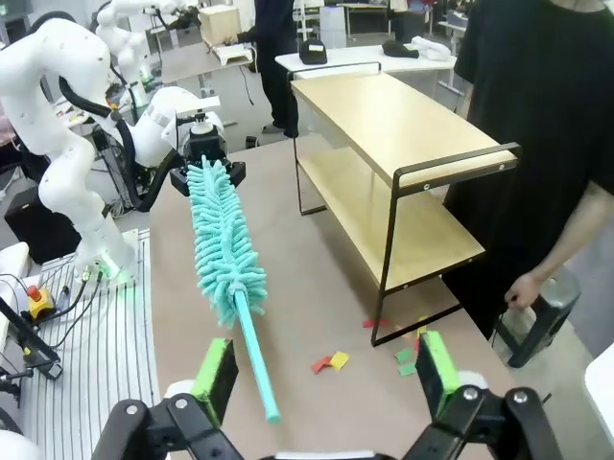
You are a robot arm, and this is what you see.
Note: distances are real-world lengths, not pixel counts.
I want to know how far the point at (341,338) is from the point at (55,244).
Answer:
223.5 cm
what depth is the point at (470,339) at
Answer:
56.1 cm
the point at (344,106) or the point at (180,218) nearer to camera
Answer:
the point at (344,106)
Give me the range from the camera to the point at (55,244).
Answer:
201.4 cm
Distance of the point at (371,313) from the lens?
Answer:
63.9 cm
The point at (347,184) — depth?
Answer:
66.0 cm
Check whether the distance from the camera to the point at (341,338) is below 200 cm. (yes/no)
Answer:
yes
